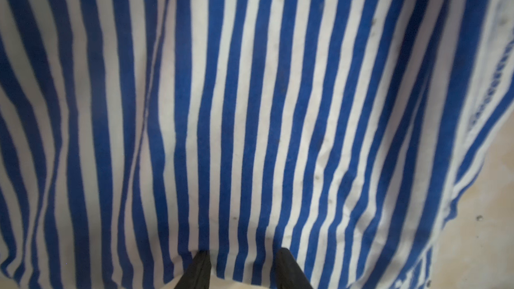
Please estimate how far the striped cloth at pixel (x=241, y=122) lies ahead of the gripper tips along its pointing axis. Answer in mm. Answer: Around 10 mm.
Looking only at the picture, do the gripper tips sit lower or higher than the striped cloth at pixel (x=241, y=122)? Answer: Lower.
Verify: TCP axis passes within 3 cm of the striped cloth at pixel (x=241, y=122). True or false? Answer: False.
